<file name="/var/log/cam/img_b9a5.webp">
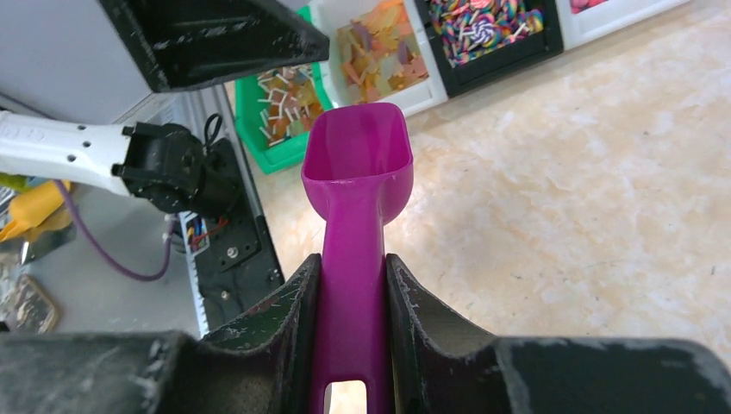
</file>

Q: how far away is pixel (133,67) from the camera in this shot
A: 62.8cm
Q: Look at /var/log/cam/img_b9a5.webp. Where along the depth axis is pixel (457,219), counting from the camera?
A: 38.5cm
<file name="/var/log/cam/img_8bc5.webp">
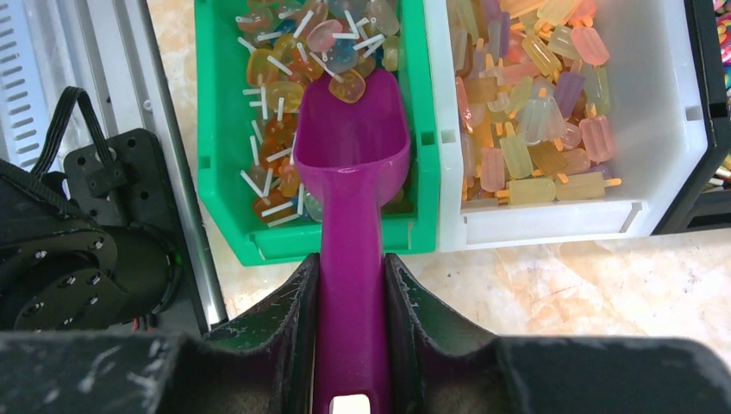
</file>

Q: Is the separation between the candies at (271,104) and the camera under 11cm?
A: no
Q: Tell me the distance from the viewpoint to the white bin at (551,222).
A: 20.6cm
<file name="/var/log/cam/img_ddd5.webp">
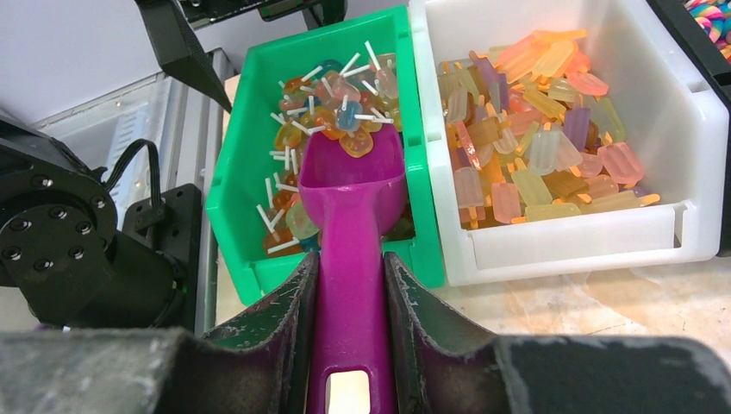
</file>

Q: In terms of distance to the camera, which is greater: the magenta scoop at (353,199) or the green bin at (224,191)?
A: the green bin
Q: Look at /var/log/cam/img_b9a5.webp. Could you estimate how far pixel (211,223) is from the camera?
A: 50.8cm
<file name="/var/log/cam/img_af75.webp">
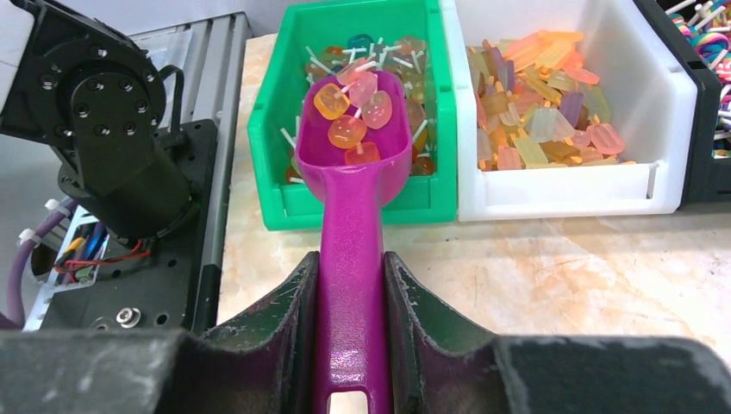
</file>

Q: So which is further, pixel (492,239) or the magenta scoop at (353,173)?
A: pixel (492,239)
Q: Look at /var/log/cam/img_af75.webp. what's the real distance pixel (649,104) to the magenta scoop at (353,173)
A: 17.8cm
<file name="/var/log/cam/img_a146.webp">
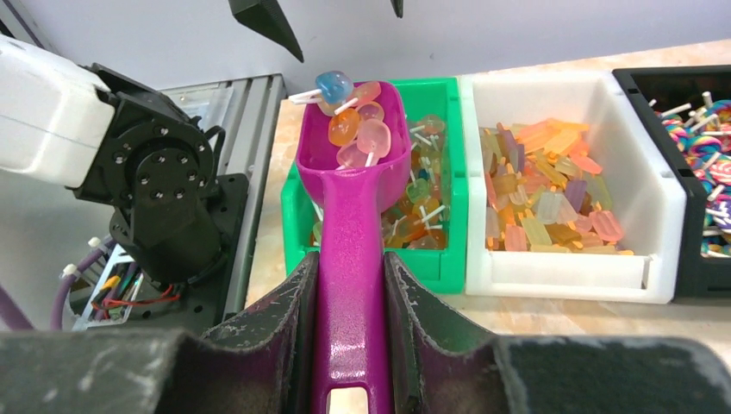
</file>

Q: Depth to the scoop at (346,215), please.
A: 14.2cm
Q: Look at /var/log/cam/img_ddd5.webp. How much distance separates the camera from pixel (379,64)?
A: 26.4cm
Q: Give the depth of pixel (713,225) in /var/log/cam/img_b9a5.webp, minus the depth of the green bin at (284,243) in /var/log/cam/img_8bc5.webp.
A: 8.1cm
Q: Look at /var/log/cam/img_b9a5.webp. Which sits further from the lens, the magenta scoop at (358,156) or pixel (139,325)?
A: pixel (139,325)
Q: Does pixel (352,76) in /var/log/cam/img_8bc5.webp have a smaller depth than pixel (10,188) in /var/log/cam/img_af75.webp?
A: yes
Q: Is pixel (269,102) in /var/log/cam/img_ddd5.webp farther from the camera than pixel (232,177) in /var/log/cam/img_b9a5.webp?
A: no
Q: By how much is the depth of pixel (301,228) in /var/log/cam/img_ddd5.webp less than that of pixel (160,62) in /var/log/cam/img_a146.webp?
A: 28.1cm
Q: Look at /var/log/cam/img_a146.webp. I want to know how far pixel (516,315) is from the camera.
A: 25.4cm
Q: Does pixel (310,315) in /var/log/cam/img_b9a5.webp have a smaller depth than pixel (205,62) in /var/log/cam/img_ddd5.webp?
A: yes
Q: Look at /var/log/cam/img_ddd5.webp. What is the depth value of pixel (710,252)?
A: 16.5cm
